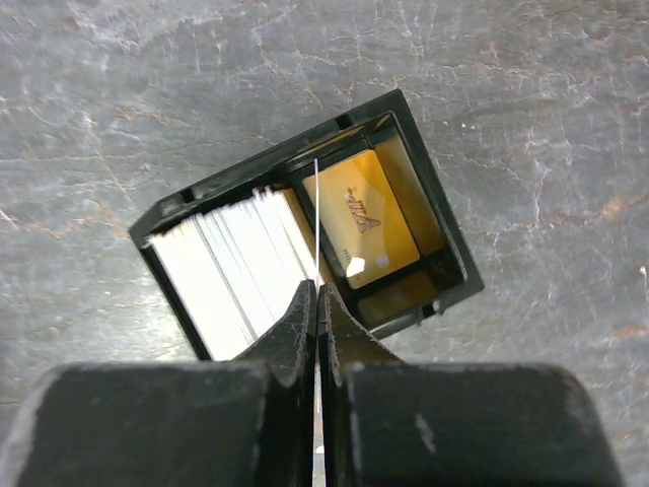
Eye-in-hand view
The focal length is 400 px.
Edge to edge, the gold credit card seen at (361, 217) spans 0.055 m.
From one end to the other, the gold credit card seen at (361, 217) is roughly 0.086 m.
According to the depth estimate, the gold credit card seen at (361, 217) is 0.282 m from the camera.
